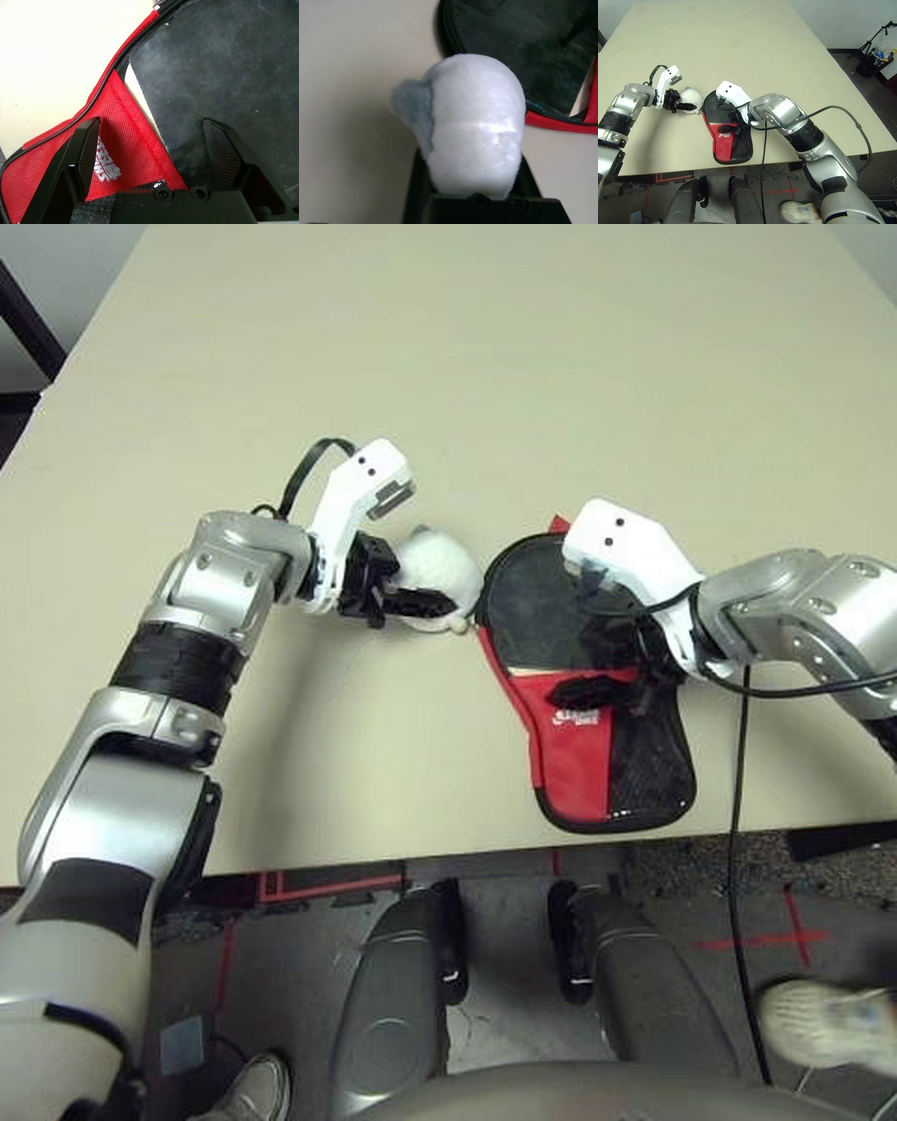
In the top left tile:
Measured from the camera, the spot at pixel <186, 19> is 15 cm away.
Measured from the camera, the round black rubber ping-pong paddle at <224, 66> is 14 cm away.
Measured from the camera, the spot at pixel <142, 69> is 15 cm away.
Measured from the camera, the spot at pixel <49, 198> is 7 cm away.
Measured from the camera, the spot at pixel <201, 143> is 14 cm away.
